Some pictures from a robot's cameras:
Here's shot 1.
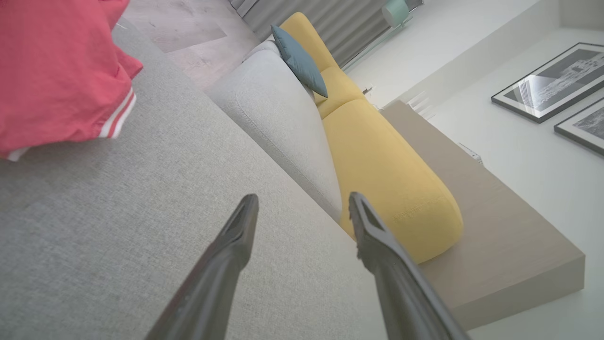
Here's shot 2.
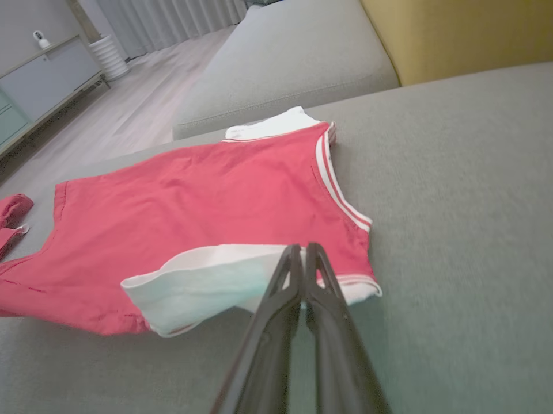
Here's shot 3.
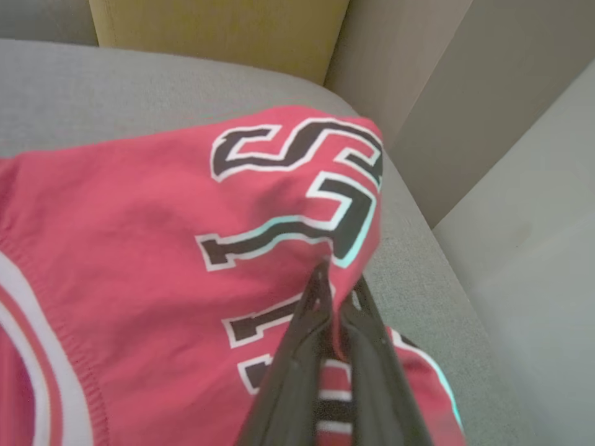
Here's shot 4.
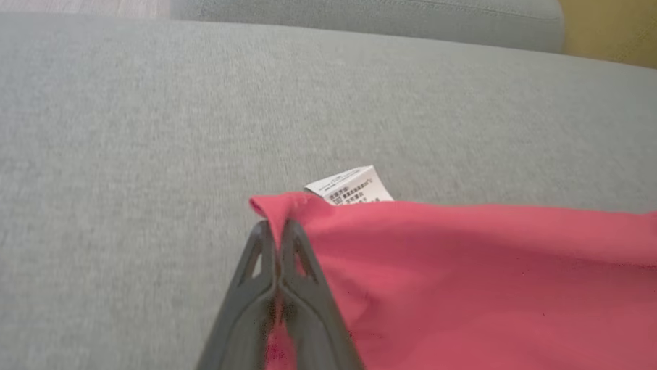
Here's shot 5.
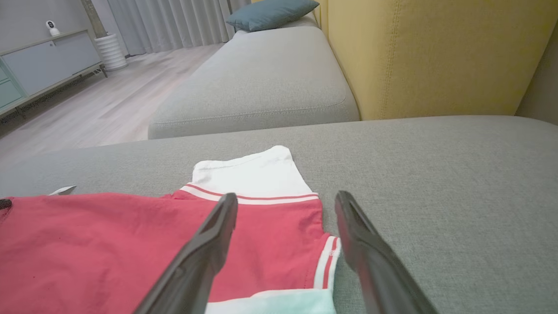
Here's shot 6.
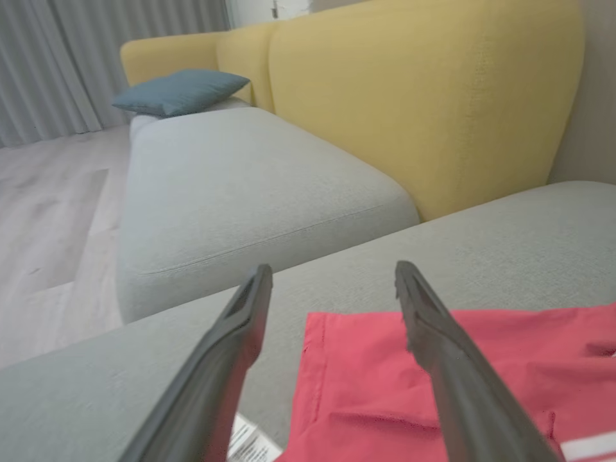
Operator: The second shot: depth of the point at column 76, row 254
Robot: Roughly 34.1 cm from the viewpoint.
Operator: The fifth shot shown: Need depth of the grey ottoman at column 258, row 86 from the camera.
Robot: Depth: 67.0 cm.
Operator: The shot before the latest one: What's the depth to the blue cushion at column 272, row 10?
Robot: It's 154.6 cm away.
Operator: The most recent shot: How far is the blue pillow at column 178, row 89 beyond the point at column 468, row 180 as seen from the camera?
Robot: My estimate is 86.9 cm.
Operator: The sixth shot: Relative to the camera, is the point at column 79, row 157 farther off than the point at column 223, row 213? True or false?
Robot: True.
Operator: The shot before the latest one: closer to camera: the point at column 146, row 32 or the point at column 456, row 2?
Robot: The point at column 456, row 2 is closest.
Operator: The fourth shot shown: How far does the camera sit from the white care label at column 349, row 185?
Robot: Somewhere near 18.0 cm.
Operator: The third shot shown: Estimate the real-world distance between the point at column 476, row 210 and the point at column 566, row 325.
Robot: About 23.8 cm apart.
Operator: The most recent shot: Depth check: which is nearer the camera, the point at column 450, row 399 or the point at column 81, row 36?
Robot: the point at column 450, row 399
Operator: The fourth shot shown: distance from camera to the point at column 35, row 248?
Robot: Depth: 13.0 cm.
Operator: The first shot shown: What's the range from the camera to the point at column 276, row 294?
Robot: Estimated at 25.7 cm.
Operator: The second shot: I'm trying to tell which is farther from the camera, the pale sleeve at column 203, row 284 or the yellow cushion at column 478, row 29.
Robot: The farther one is the yellow cushion.
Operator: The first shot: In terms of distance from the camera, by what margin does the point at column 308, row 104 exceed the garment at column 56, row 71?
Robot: The gap is 121.1 cm.
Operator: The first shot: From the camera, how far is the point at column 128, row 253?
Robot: Its depth is about 16.4 cm.
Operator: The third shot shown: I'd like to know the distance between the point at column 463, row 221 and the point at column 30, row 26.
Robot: Straight line: 70.5 cm.
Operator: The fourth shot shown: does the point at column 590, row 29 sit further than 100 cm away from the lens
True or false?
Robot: False.
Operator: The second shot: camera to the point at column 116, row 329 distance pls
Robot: I'd say 22.7 cm.
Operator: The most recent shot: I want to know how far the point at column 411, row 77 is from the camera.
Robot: That's 60.8 cm.
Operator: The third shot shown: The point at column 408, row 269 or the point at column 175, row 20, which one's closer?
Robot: The point at column 408, row 269 is closest.
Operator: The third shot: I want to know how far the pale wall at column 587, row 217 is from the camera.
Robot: I'd say 36.7 cm.
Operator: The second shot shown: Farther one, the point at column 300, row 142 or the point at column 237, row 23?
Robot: That's the point at column 237, row 23.
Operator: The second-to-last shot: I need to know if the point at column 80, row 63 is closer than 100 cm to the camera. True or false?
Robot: False.
